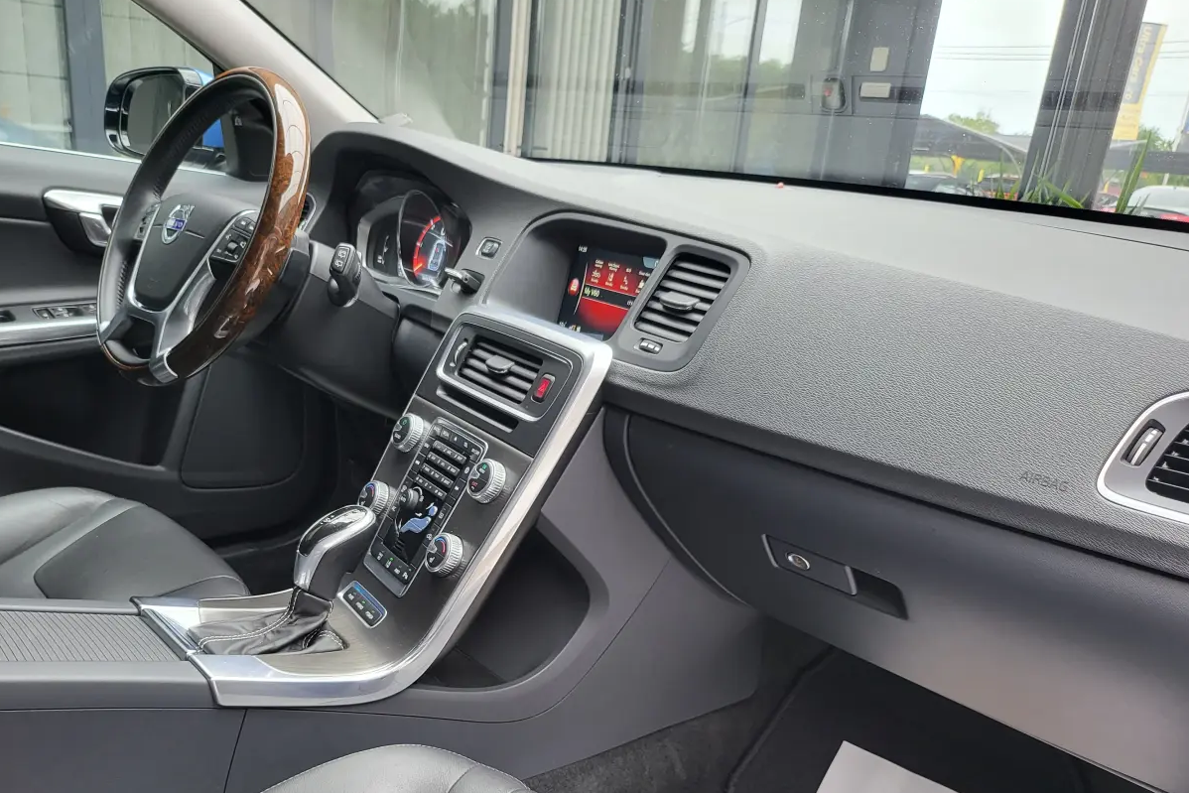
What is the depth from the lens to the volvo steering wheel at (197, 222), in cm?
113.7
